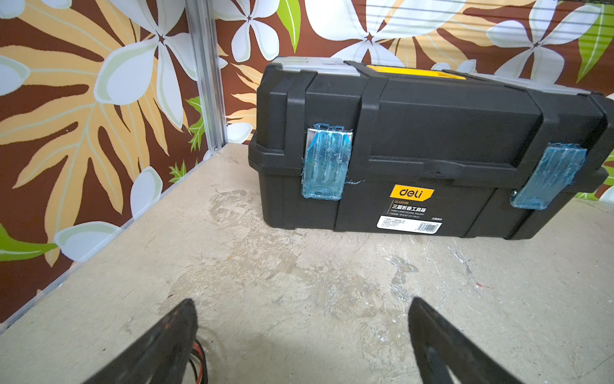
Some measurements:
Compute the distance along the gripper's forward axis from the finger tips to the white sticker at (389, 223). (in inches) Use a full sentence. Looking down the gripper's axis, the fingertips are behind the white sticker at (389, 223) by 6.9 inches.
gripper to the small orange label at (406, 192): go left or go right? Use a full sentence. With the gripper as reference, the small orange label at (406, 192) sits to the right.
can u tell if the white sticker at (389, 223) is left or right of gripper
Use a full sentence. Relative to the end effector, the white sticker at (389, 223) falls on the right.
I need the approach-axis distance from the fingertips to the small orange label at (406, 192). (in inches) Use a full sentence. For the fingertips to be even with the small orange label at (406, 192), the arm must advance 6.5 inches.
